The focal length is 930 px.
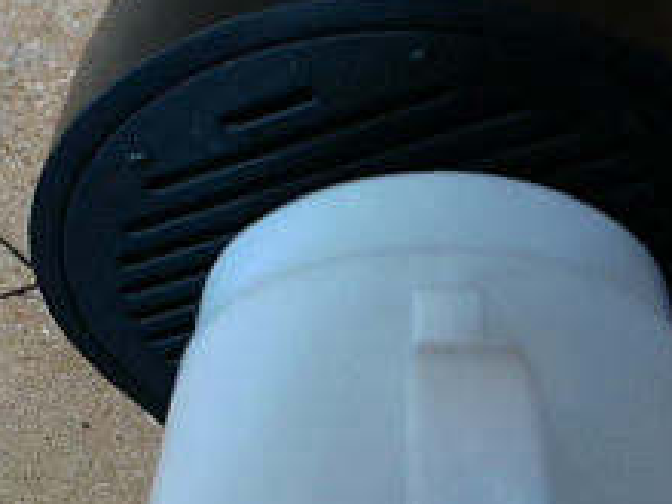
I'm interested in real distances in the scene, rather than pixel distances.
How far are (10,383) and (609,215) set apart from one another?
0.161m

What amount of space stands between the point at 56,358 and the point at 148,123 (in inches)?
4.58

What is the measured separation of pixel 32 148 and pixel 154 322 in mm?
42

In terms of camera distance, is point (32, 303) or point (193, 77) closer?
point (193, 77)

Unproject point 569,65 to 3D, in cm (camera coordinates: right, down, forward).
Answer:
(2.9, -2.3, 11.6)

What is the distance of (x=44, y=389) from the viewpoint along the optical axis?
9.34 inches

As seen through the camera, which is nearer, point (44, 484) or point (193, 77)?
point (193, 77)

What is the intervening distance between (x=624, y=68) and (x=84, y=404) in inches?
6.81

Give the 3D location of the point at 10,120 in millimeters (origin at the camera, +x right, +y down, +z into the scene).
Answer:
(-58, -24, 168)

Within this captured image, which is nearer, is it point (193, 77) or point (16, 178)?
point (193, 77)

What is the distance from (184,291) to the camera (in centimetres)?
15.5

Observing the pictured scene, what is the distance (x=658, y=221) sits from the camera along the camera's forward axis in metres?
0.137

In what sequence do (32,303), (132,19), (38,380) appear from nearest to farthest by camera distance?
(132,19) < (32,303) < (38,380)

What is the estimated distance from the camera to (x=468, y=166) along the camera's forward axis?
0.130 m

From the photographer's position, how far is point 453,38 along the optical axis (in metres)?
0.114

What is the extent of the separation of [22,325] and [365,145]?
0.120m

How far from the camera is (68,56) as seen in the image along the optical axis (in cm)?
15.7

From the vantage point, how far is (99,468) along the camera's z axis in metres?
0.269

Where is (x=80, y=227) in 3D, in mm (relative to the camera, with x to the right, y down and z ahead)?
(-39, -4, 143)

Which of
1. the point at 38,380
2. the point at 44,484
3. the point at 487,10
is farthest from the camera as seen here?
the point at 44,484

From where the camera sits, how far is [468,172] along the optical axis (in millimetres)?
131

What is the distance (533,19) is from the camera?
11.2 cm
